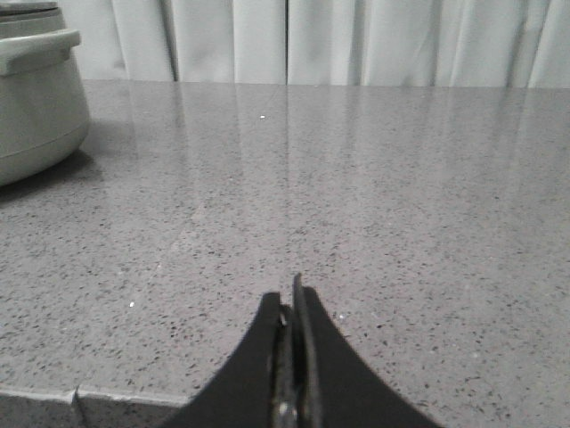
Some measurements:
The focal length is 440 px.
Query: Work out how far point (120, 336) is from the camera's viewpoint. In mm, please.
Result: 224 mm.
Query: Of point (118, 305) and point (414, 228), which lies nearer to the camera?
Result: Point (118, 305).
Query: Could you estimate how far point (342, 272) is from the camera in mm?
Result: 270 mm.
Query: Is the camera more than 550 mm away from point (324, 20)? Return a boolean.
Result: True
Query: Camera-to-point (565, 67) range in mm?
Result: 676 mm.
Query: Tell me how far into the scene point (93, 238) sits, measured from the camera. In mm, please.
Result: 307 mm.
